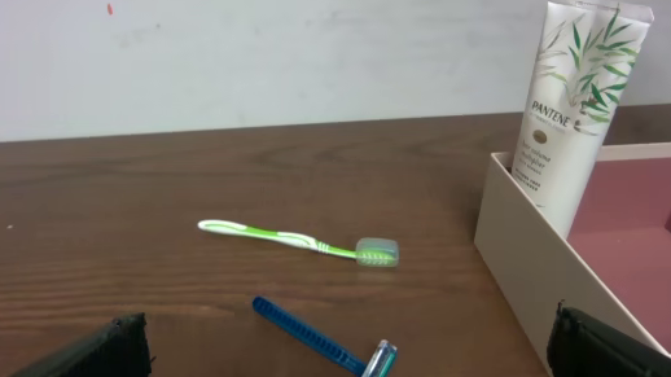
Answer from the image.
> After a horizontal mirror of the image, is the white Pantene tube @ (595, 27) found to the left or right of the blue razor @ (371, 372)?
left
> Of the blue razor @ (371, 372) or the white Pantene tube @ (595, 27), which would a left-moving sweep hit last?
the blue razor
